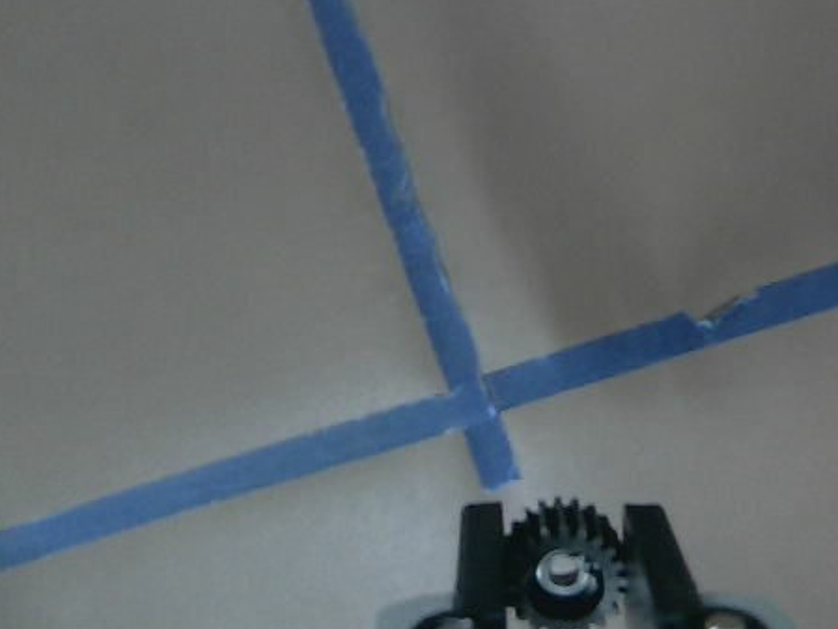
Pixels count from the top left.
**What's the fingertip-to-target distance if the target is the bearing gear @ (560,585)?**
0.7 centimetres.

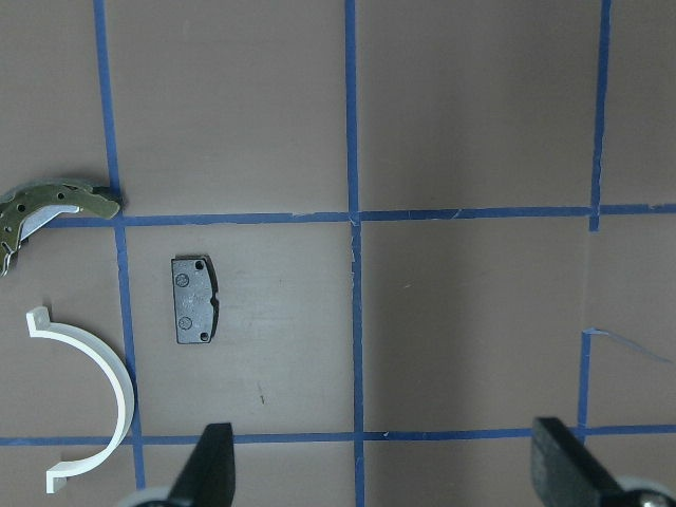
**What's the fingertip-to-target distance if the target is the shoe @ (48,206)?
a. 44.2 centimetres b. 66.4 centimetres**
a. 44.2 centimetres

